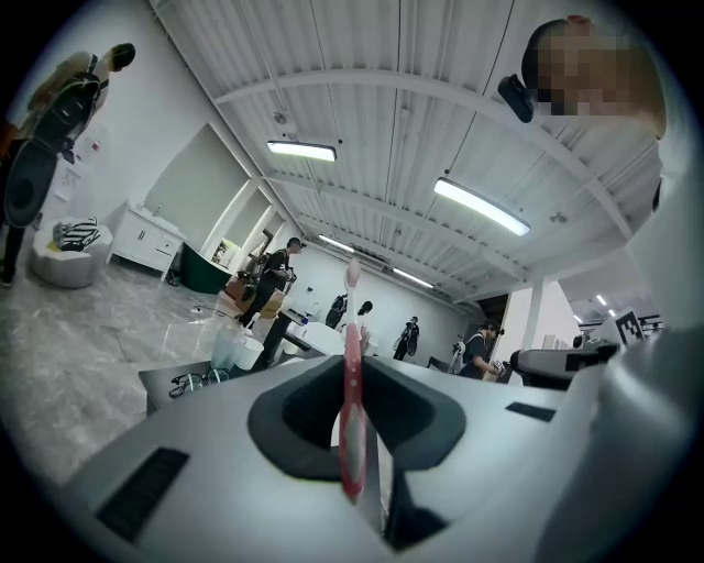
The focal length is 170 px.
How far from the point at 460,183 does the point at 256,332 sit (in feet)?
11.66

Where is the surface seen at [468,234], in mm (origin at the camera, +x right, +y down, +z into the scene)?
(1899, -674, 2315)

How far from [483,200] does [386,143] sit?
1253 mm

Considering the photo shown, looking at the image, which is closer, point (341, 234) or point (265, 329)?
point (265, 329)

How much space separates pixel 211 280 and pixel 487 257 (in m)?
4.85

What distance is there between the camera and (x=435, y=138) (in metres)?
1.28

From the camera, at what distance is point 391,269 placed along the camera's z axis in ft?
15.90

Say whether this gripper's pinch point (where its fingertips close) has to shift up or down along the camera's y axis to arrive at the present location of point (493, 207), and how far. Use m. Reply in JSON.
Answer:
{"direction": "up", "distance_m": 0.765}

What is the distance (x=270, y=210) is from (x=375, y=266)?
3390 mm

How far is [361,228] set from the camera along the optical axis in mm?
3912

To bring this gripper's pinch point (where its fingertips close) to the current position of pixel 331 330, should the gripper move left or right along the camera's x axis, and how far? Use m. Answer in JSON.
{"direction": "left", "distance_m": 0.342}

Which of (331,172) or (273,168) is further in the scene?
(273,168)

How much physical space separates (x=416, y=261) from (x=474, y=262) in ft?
5.09

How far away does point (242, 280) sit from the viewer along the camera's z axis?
327.3 centimetres

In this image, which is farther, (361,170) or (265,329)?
(265,329)

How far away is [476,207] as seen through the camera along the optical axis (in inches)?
56.84

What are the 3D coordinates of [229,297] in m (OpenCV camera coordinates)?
(-2.702, 0.473, 3.195)

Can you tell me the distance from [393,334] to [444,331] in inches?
62.16

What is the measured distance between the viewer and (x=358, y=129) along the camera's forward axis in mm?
1575

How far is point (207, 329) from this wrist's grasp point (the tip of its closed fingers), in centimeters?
242.4

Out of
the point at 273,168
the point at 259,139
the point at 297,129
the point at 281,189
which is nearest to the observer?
the point at 297,129

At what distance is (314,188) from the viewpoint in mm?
2899

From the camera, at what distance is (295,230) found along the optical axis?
5.21 m

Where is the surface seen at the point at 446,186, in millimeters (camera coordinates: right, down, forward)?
(984, -931, 1449)

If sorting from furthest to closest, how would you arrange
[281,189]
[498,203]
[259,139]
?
1. [281,189]
2. [259,139]
3. [498,203]

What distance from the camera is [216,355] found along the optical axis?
0.31 meters

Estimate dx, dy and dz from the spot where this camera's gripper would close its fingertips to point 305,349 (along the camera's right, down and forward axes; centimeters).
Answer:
(-16.0, 19.1, 40.7)
